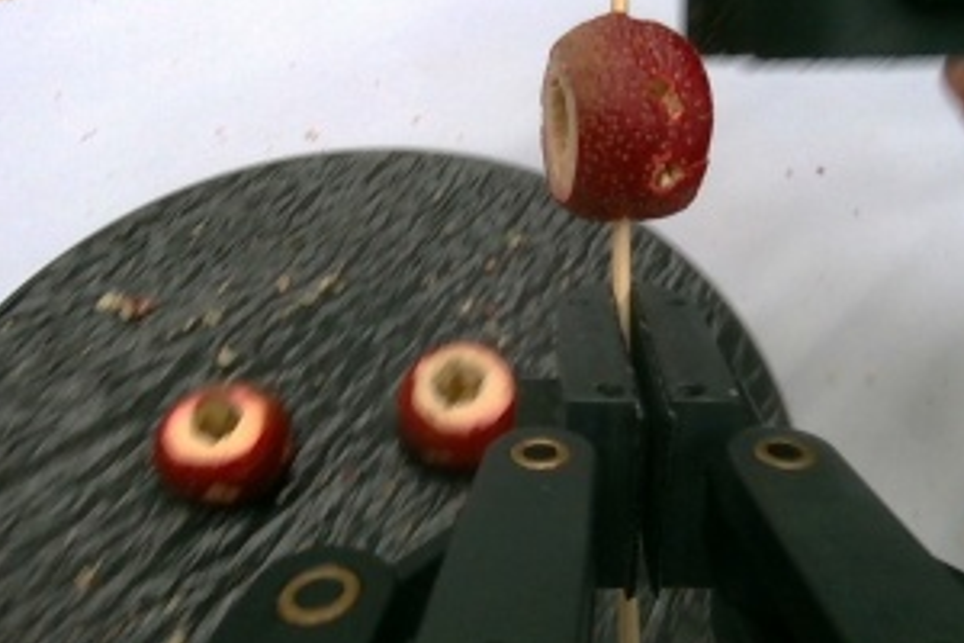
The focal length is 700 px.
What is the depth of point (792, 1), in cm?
12.3
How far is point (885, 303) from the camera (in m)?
0.247
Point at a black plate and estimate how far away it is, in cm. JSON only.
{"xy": [319, 262], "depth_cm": 21.4}
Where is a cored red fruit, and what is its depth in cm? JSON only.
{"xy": [628, 126], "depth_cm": 7.9}
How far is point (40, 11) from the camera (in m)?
0.309
